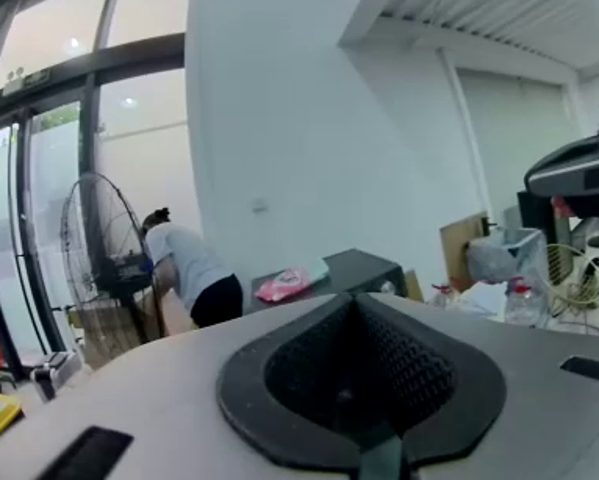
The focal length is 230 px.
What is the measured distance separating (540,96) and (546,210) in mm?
2658

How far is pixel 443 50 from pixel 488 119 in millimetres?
1061

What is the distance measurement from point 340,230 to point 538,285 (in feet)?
5.69

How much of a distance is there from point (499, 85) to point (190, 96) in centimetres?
367.8

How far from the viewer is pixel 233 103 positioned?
1421 mm

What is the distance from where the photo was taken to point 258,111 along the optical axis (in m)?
1.46

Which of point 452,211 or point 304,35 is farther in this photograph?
point 452,211

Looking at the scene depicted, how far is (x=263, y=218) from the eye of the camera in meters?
1.56

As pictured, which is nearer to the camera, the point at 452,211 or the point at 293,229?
the point at 293,229

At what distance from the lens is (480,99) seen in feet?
6.42

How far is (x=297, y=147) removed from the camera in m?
1.54

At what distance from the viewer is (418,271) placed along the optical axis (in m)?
1.83

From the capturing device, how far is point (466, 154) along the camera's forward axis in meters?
1.82

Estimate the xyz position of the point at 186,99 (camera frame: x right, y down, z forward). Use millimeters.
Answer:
(-791, -882, 1358)

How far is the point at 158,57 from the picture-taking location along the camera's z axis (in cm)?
149.0

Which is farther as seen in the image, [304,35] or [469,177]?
[469,177]

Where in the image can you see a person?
(193, 272)

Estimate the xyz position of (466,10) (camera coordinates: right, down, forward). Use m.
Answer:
(1.499, -2.083, 1.158)
